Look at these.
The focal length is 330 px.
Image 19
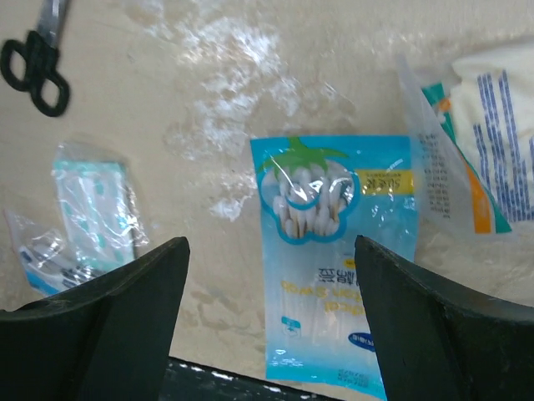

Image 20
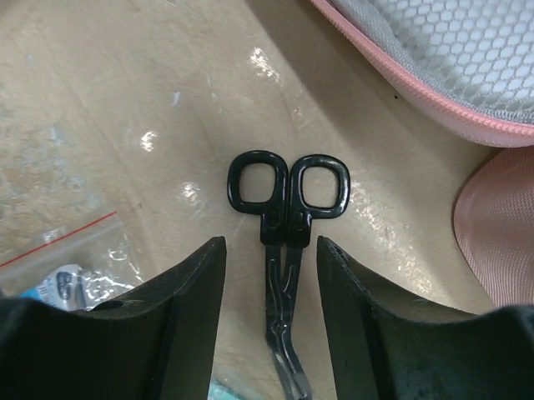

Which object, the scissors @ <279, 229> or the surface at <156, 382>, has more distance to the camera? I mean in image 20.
The scissors @ <279, 229>
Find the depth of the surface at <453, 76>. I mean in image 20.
~10.3 centimeters
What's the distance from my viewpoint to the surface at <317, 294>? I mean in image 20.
~17.4 centimeters
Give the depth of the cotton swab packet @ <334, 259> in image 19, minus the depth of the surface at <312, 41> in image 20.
2.9 centimeters
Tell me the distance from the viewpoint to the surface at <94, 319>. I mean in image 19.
~7.2 centimeters
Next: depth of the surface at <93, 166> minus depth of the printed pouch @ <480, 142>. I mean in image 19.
~8.2 centimeters
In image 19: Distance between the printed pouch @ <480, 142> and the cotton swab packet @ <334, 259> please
~9.8 centimeters
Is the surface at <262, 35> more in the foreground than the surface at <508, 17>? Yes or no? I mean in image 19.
No
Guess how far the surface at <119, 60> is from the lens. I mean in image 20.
~17.1 centimeters
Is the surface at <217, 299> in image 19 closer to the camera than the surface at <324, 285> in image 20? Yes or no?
No
